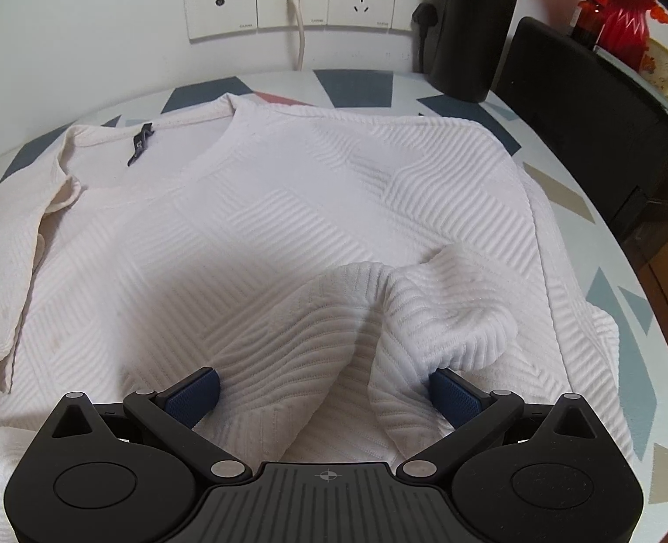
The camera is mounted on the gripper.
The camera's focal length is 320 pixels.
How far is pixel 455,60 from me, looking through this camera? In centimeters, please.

Somewhere near 33.5 centimeters.

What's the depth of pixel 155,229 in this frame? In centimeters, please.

20.6 centimeters from the camera.

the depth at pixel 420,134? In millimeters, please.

The depth is 255 millimeters.

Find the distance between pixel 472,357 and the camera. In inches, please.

Looks like 5.2 inches.

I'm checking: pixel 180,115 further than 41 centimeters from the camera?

No.

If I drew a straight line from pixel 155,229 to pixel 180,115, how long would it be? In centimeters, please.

About 16.0 centimeters.

